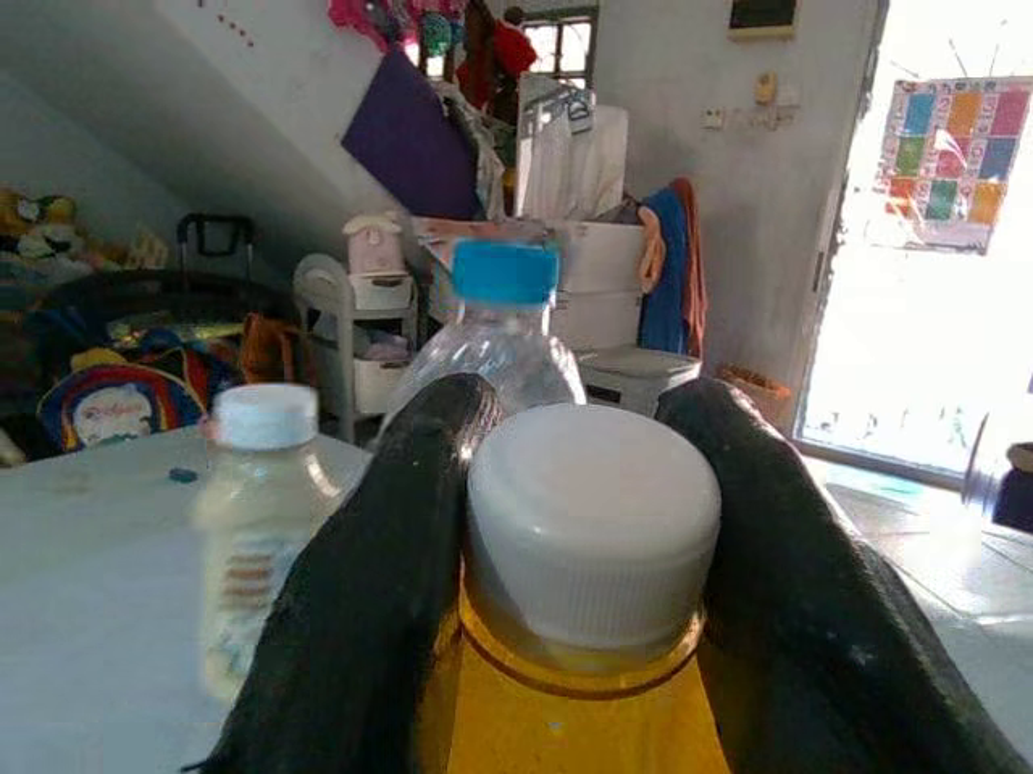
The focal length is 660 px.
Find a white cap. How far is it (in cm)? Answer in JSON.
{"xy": [598, 503], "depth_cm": 6.5}
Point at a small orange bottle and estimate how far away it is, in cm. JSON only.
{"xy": [565, 673], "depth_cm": 6.7}
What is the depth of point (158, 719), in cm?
27.8
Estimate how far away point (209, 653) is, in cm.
28.1
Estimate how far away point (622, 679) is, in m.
0.068
